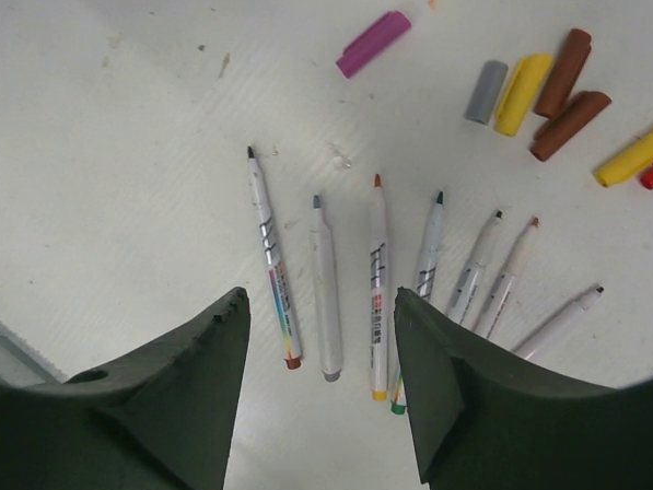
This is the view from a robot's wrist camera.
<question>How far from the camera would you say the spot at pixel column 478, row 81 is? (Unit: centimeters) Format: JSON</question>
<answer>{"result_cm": 23}</answer>
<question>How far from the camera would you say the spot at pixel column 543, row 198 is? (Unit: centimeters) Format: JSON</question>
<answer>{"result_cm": 23}</answer>
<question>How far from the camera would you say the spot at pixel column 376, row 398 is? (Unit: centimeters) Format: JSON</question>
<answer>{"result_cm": 26}</answer>
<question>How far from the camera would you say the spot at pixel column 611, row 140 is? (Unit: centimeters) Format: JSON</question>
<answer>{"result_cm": 22}</answer>
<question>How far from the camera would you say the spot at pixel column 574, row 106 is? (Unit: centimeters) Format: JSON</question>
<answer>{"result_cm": 22}</answer>
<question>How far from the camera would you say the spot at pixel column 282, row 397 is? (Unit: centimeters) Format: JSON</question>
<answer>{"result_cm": 27}</answer>
